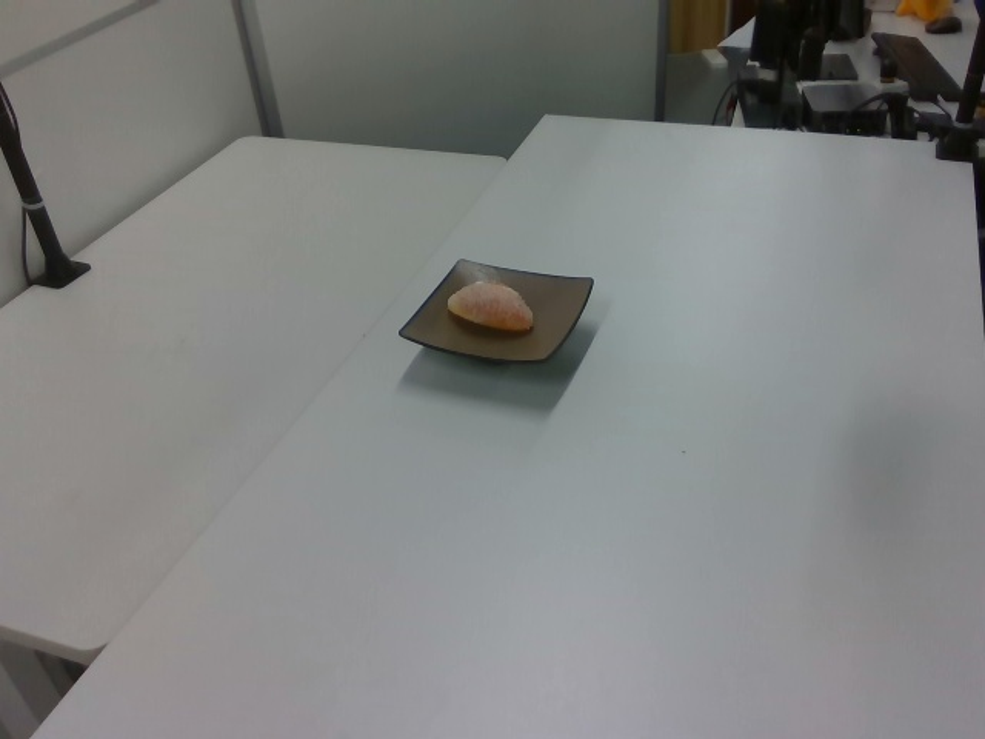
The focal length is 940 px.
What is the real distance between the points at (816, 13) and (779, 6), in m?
0.087
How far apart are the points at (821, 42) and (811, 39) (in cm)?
1.0
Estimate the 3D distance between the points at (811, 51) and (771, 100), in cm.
10.0
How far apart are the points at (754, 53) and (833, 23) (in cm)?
13.7
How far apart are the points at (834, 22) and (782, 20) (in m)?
0.133
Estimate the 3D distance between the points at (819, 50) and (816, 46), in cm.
0.5
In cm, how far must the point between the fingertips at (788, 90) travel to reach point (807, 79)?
4.3
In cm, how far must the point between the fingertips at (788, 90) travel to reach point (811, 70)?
4.5
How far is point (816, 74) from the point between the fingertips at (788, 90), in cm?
4.5
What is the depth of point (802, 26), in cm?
91.0
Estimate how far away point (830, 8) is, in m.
0.969
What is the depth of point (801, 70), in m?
1.002
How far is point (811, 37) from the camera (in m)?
0.981
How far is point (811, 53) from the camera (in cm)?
98.7
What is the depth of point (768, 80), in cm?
92.6
